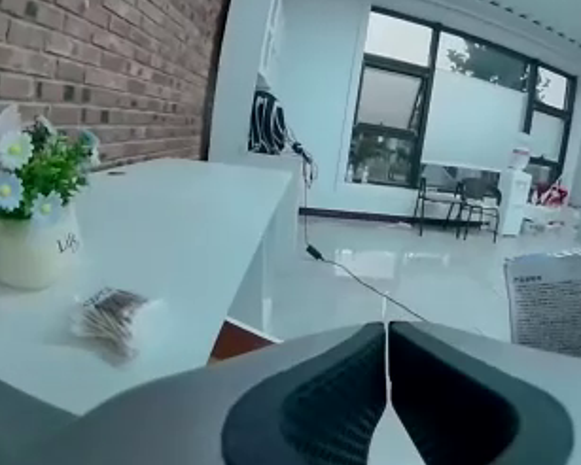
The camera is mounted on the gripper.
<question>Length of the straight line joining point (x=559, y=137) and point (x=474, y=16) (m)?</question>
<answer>2.25 m</answer>
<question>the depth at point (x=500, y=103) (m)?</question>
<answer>2.76 m</answer>
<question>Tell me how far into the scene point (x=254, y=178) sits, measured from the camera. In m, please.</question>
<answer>1.07 m</answer>
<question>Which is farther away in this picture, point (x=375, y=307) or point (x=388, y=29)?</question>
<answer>point (x=388, y=29)</answer>
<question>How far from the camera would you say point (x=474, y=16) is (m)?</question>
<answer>2.27 m</answer>
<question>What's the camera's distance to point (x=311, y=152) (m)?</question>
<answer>2.96 m</answer>
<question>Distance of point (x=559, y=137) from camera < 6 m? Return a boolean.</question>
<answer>true</answer>
